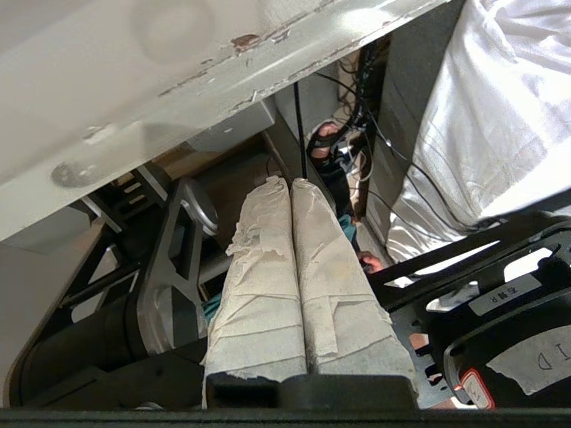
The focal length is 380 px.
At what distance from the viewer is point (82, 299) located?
410mm

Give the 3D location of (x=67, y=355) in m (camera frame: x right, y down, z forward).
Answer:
(-0.192, 0.125, 0.319)

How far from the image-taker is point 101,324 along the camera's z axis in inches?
12.95

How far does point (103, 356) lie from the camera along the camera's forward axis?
0.309 metres

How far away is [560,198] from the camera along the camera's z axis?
70.4 cm

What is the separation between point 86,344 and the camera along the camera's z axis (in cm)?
32.0

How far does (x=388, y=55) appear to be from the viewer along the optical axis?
849 mm

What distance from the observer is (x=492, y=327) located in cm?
23.1

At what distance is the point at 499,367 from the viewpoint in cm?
21.8

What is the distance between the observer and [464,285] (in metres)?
0.234
